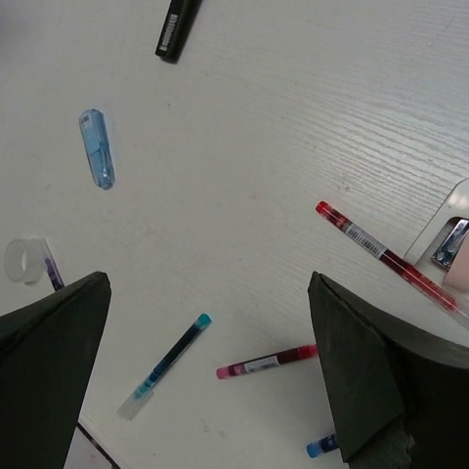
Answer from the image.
**How far would my fingertips travel in a straight line to get to the thin teal-marked pen near x=143, y=393 (centimeters)?**
25.7 centimeters.

**How far across, left or right, is the red pen near x=460, y=308 from the jaws (centimeters)?**
15.4 centimeters right.

**how far away is the red pen near x=460, y=308 from the camera in this shot
[centimeters]**
23.8 centimeters.

